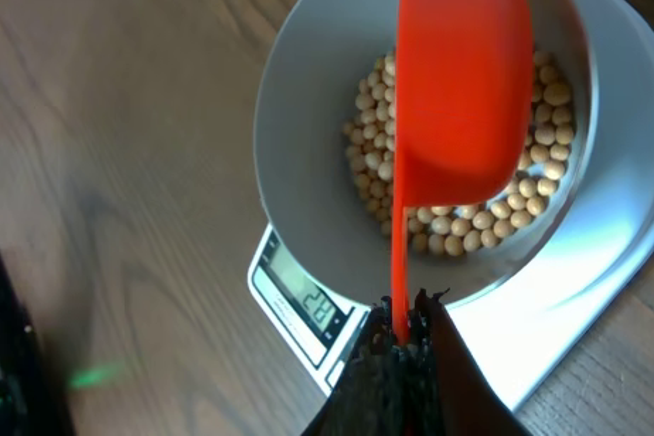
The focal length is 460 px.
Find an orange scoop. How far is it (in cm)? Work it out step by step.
Location: (463, 41)
Endpoints: (395, 149), (520, 153)
Apparent size = √((520 − 395)² + (153 − 149)²) = 125 px
True size ≈ 2.9 cm
Distance = focal length × true size / apparent size = 460 × 2.9 / 125 = 10.7 cm
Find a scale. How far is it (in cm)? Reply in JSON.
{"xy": [523, 323], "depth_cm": 17.3}
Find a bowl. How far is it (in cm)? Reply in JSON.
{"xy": [337, 31], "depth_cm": 17.5}
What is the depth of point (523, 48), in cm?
10.3
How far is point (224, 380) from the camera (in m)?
0.295
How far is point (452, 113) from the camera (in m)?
0.100
